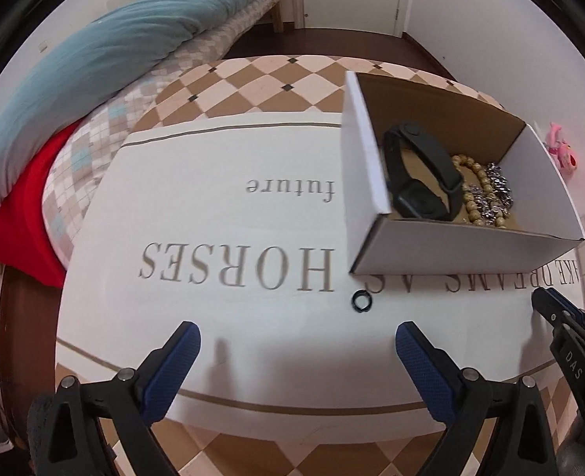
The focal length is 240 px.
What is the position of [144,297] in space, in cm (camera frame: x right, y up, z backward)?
(-10.8, -4.1, -14.7)

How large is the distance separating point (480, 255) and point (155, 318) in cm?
21.1

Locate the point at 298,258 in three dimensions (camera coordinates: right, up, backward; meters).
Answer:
(0.004, -0.013, -0.153)

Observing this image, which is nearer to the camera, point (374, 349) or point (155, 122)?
point (374, 349)

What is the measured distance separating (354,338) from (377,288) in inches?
1.35

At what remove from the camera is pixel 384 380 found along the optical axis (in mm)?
117

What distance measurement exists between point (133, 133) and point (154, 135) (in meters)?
0.048

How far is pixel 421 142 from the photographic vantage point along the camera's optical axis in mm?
121

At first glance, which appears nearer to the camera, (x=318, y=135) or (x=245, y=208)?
(x=245, y=208)

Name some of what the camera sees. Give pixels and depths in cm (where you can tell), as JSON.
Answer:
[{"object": "wooden bead bracelet", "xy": [471, 191]}, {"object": "white cardboard box", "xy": [444, 258], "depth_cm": 11.5}, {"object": "cloth", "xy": [217, 238], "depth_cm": 16.3}, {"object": "black watch band", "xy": [421, 175]}, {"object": "blue quilt", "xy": [80, 77]}, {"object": "checkered table", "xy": [256, 85], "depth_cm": 25.0}]

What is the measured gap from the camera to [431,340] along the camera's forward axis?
0.124 meters

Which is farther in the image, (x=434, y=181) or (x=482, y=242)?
(x=434, y=181)

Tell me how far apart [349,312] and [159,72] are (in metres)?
0.465

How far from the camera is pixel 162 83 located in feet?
0.966

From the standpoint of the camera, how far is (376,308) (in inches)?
5.36

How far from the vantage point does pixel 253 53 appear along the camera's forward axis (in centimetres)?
124.4

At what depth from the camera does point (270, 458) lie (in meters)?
0.099

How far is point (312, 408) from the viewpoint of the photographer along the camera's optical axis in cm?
11.3
